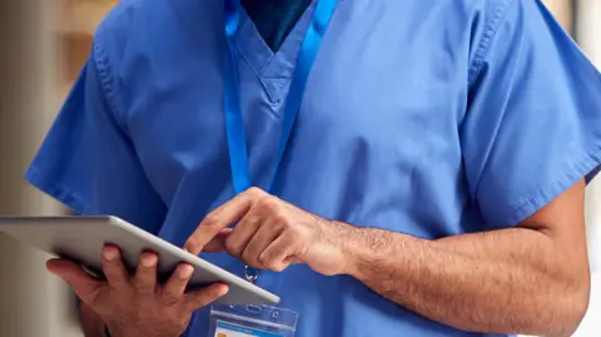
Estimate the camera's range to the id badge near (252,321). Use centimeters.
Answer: The id badge near (252,321) sits about 150.6 cm away.
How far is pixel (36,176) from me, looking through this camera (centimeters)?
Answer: The camera is 170.5 cm from pixel (36,176).
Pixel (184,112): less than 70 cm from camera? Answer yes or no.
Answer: no
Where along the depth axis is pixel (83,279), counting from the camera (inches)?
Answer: Around 56.4 in.
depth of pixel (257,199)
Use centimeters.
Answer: Maybe 137.8 cm.
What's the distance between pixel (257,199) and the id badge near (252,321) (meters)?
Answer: That's roughly 0.186 m.
